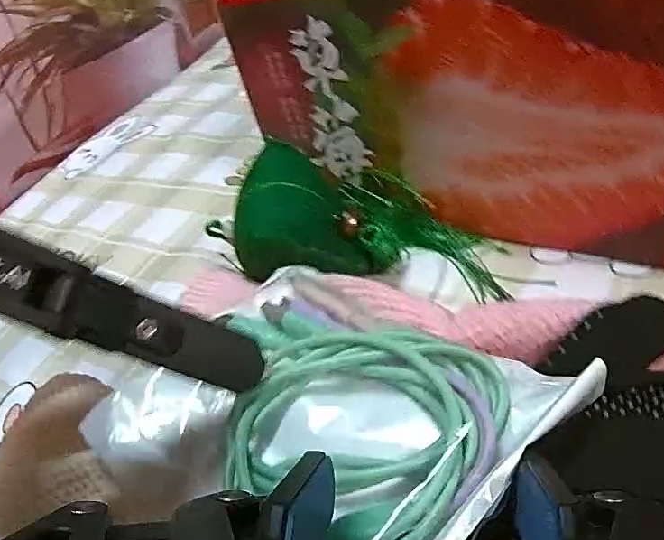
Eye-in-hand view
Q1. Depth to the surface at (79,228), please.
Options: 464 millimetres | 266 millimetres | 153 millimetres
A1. 464 millimetres

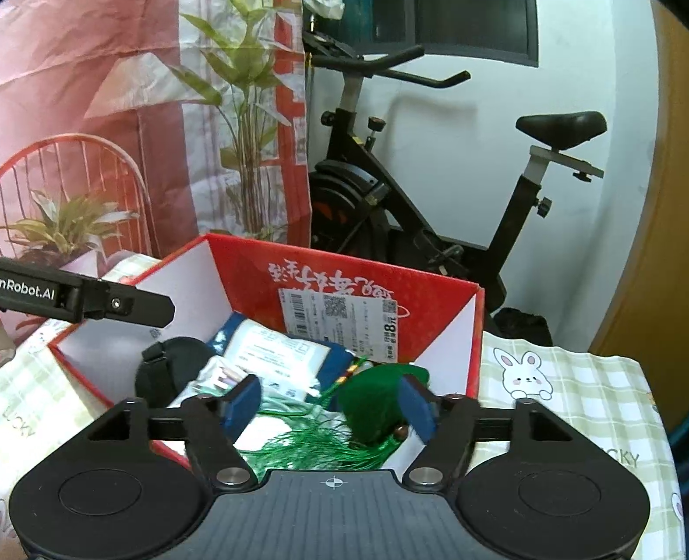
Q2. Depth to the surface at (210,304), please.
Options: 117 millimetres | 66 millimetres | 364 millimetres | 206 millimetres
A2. 364 millimetres

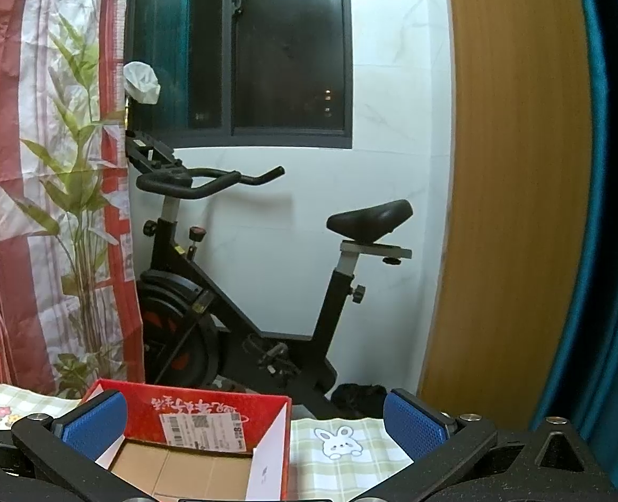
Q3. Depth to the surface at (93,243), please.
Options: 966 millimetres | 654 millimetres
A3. 966 millimetres

